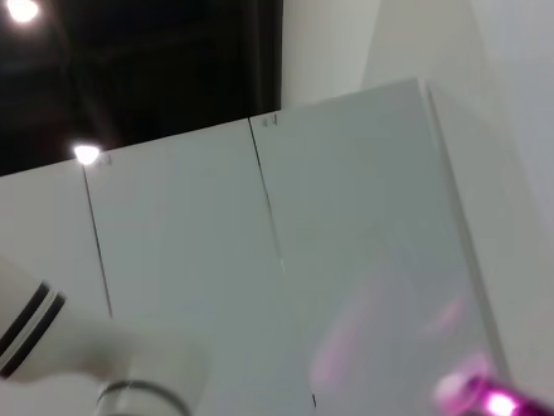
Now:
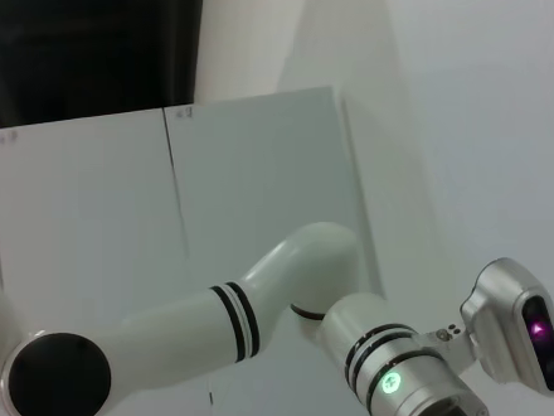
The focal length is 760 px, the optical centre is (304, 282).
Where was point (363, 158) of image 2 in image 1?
[454, 149]
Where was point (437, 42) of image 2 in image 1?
[524, 25]
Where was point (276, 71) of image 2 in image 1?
[359, 66]
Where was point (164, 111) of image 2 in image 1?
[250, 121]
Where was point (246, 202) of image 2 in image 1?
[337, 204]
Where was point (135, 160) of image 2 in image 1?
[226, 173]
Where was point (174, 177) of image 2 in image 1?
[264, 185]
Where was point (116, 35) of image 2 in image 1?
[202, 45]
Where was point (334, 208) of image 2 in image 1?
[428, 203]
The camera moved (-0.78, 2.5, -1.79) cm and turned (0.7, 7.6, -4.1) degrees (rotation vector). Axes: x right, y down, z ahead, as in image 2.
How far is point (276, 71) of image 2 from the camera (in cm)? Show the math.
Same point in image 1: (359, 66)
Lens distortion: small
With the camera's turn undone = (359, 66) rotated by (-0.7, -7.6, 4.1) degrees = (273, 77)
Parallax in y = 77 - 71 = 6 px, too small to triangulate
Depth ≈ 228.4 cm
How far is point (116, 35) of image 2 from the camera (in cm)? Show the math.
Same point in image 1: (202, 45)
Lens distortion: small
With the camera's turn undone = (202, 45) rotated by (-0.7, -7.6, 4.1) degrees = (115, 39)
Parallax in y = 39 - 35 = 4 px, too small to triangulate
Depth ≈ 475.9 cm
